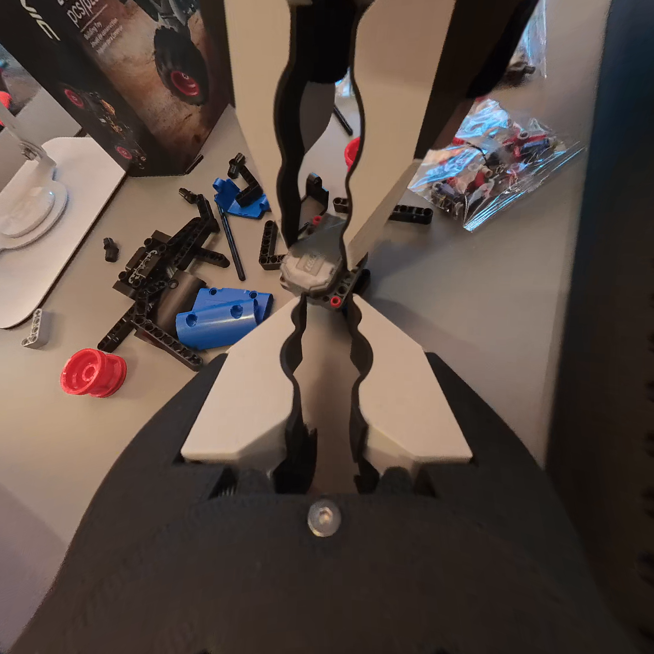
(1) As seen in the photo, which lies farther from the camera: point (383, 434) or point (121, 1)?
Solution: point (121, 1)
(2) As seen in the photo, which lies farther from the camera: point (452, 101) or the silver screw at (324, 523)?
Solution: point (452, 101)
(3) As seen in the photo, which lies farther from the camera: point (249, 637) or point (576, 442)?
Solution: point (576, 442)
